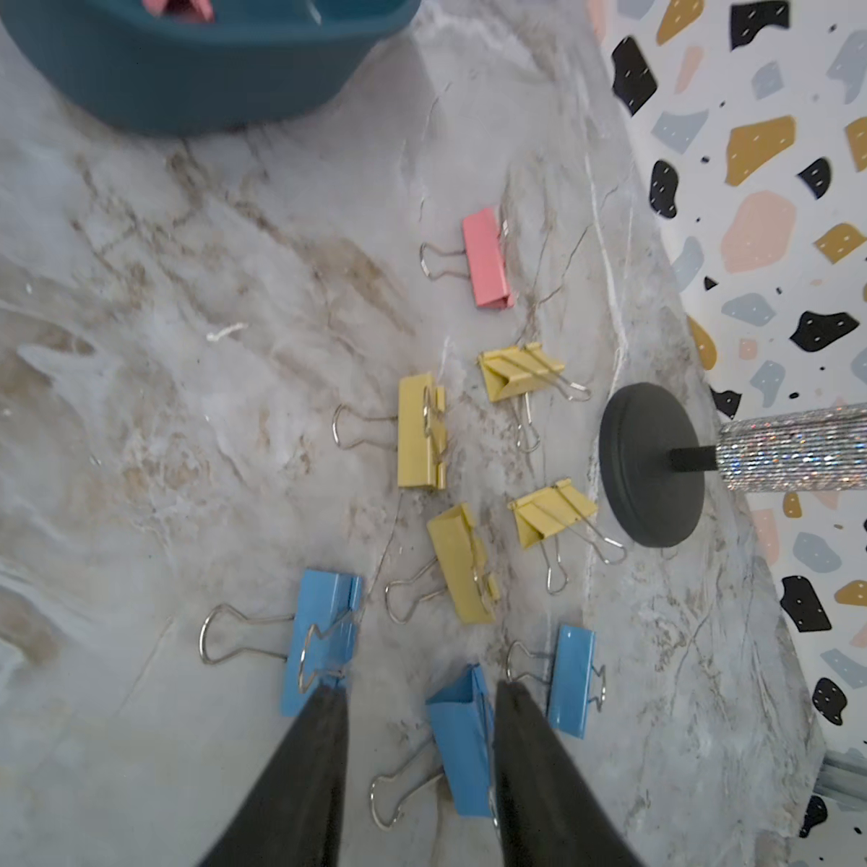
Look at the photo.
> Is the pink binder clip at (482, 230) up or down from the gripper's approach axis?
up
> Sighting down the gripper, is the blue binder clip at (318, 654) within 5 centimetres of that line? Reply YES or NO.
NO
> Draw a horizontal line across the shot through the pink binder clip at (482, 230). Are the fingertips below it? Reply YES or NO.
YES
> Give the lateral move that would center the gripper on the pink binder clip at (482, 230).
right: 3.3 centimetres
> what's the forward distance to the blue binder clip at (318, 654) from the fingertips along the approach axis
7.4 centimetres
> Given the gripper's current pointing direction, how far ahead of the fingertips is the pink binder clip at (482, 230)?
23.8 centimetres
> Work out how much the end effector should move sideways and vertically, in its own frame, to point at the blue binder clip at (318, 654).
left: 4.3 centimetres; down: 7.4 centimetres
